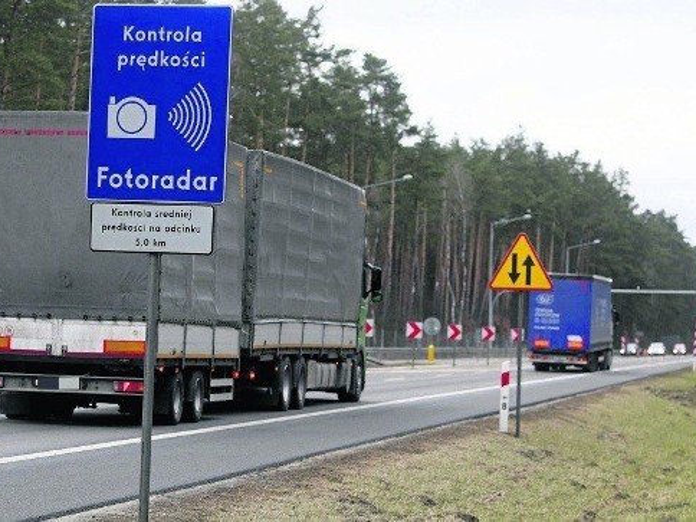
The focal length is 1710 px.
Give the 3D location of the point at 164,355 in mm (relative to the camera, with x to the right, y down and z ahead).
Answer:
(-2463, 1275, 22943)

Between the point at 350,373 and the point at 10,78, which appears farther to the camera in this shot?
the point at 10,78

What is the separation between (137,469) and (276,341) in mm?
11899

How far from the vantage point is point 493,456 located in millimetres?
21037

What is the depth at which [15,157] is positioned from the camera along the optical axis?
22.8 meters

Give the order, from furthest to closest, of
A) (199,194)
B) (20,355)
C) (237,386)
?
(237,386) > (20,355) > (199,194)

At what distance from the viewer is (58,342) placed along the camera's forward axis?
883 inches

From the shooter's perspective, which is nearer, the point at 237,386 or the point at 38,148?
the point at 38,148

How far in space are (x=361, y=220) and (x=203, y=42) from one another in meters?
25.2

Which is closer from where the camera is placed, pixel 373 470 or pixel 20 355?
pixel 373 470

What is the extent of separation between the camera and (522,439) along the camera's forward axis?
24.9 meters

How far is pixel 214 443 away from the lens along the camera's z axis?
20724 millimetres

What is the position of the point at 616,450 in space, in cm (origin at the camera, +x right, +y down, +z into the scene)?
(417, 295, 2671)

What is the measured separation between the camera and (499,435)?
24717 mm

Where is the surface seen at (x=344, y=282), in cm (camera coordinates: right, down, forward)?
(-7, 42, 3319)

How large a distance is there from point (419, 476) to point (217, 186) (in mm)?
8650

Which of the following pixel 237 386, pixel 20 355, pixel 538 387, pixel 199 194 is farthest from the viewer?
pixel 538 387

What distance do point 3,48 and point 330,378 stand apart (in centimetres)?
3459

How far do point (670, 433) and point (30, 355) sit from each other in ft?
52.4

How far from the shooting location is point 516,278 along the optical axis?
2392 centimetres

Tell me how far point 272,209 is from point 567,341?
126ft

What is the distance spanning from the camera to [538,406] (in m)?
35.4

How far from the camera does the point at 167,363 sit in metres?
23.3
